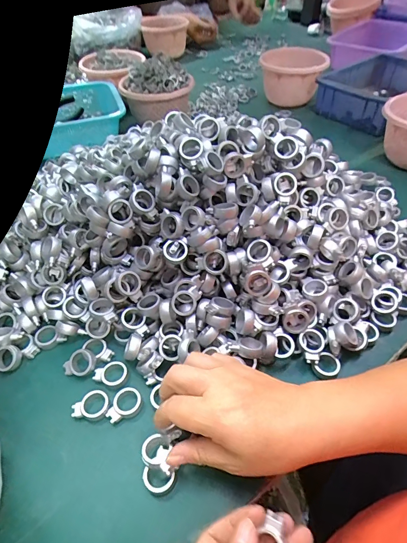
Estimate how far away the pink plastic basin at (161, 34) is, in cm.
109.5
